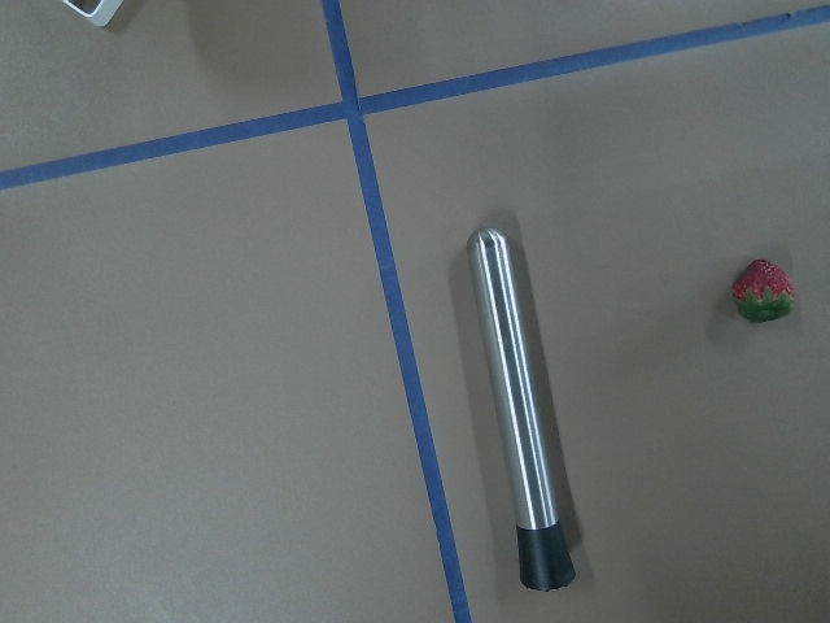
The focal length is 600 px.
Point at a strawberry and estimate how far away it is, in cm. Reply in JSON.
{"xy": [761, 291], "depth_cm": 34.0}
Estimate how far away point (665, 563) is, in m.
0.37
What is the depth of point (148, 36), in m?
0.34
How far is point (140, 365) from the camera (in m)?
0.35
